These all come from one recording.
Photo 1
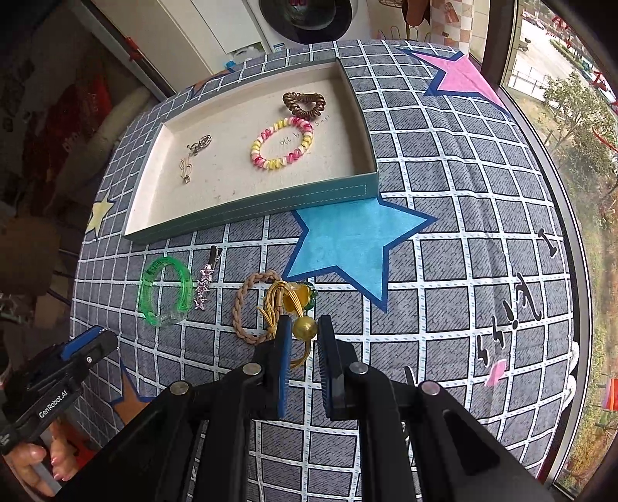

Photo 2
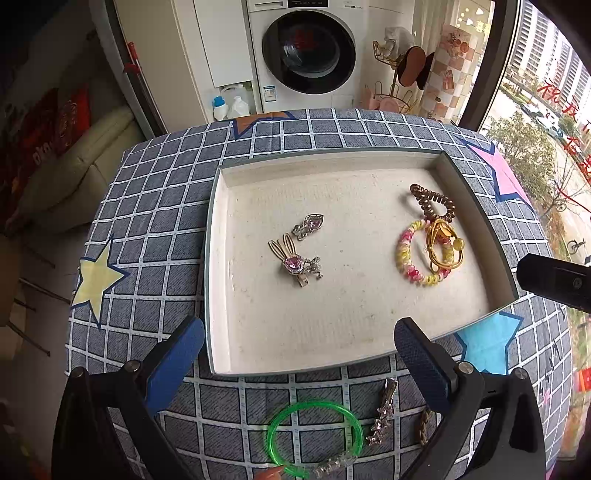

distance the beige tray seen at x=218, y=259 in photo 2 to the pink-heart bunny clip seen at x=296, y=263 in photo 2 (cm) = 7
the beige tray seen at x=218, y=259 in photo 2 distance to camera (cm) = 20
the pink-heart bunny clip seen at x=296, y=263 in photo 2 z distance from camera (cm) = 20
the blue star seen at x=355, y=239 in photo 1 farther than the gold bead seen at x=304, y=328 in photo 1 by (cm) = 7
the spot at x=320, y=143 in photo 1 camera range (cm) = 22
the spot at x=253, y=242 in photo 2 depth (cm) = 22
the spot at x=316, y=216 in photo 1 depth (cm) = 20
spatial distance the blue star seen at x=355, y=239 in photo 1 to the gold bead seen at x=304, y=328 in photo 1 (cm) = 10
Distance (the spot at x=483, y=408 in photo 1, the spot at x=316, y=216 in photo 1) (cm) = 22
